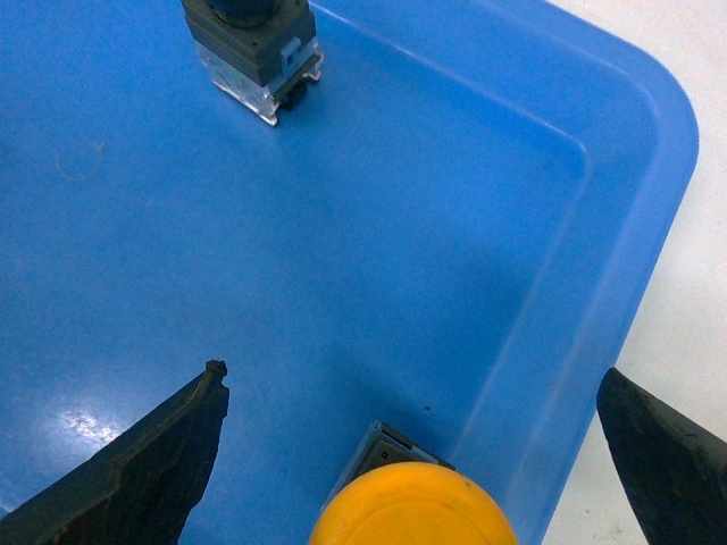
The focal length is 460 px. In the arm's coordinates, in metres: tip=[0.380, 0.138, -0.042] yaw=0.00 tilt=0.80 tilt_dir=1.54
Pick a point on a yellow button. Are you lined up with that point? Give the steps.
Yellow button: at (410, 504)
Spot straight below the gripper: (392, 400)
Offset right in the image ≈ -0.003 m
Offset up in the image ≈ -0.020 m
Image right, in the arm's axes = (cos(yaw), sin(yaw)) = (cos(0.00), sin(0.00)) = (1.000, 0.000)
Image up, in the arm's axes = (-sin(yaw), cos(yaw)) = (0.000, 1.000)
Move = offset right × image right + offset up × image up = -0.003 × (1.000, 0.000) + (-0.020) × (0.000, 1.000) = (-0.003, -0.020) m
Goal = tip + move = (0.380, 0.138) + (-0.003, -0.020) = (0.377, 0.118) m
Length of the move = √((-0.003)² + (-0.020)²) = 0.02022 m
Lined up (within 0.02 m)? 0.02022 ≥ 0.02, so no
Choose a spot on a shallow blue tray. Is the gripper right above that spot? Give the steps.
Shallow blue tray: at (592, 283)
Spot straight below the gripper: (392, 400)
Offset right in the image ≈ 0.062 m
Offset up in the image ≈ 0.036 m
Image right, in the arm's axes = (cos(yaw), sin(yaw)) = (cos(0.00), sin(0.00)) = (1.000, 0.000)
Image up, in the arm's axes = (-sin(yaw), cos(yaw)) = (0.000, 1.000)
Move = offset right × image right + offset up × image up = 0.062 × (1.000, 0.000) + 0.036 × (0.000, 1.000) = (0.062, 0.036) m
Goal = tip + move = (0.380, 0.138) + (0.062, 0.036) = (0.442, 0.174) m
Length of the move = √(0.062² + 0.036²) = 0.072 m
Lined up (within 0.02 m)? 0.072 ≥ 0.02, so no
